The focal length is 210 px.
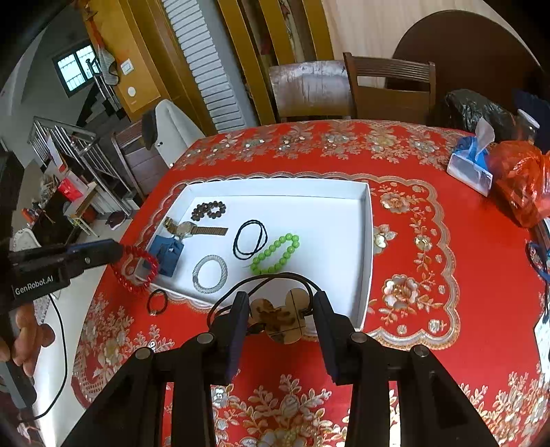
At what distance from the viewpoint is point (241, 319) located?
0.307ft

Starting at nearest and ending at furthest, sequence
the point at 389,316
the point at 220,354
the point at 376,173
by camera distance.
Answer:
the point at 220,354, the point at 389,316, the point at 376,173

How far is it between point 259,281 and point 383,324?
0.523 ft

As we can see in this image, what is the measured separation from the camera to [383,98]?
2.032 ft

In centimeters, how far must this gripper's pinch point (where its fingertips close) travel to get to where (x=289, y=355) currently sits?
11.7

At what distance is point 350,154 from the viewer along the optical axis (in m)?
0.384

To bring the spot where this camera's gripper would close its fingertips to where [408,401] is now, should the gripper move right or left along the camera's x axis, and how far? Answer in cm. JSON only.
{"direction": "right", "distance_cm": 4.3}

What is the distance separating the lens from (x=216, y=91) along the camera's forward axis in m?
0.860

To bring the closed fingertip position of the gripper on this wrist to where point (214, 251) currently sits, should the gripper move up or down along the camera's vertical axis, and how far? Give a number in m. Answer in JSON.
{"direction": "up", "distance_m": 0.026}

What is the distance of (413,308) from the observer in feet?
0.658

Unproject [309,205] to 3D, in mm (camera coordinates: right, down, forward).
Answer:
(50, -59, 322)

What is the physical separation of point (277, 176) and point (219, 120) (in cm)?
91.1

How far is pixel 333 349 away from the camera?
2.76 inches

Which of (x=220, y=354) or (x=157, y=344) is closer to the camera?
(x=220, y=354)

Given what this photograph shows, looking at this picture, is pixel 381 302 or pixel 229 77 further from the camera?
pixel 229 77

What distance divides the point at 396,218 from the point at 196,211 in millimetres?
340

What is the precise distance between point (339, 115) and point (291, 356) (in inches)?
38.04

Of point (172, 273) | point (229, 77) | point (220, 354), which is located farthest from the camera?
point (229, 77)

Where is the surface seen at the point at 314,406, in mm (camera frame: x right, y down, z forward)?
(38, 166, 169)

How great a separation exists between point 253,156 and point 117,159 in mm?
2115

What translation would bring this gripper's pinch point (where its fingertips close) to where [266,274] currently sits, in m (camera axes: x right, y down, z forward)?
(-0.015, 0.002, 0.132)

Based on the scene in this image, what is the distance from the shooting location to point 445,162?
1.043 feet

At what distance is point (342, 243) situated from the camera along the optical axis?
271 millimetres

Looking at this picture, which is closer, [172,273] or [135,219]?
[172,273]

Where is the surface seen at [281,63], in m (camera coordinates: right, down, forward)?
(0.019, -0.802, 0.685)

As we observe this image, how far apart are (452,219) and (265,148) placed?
0.418 metres

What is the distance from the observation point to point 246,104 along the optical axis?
3.308ft
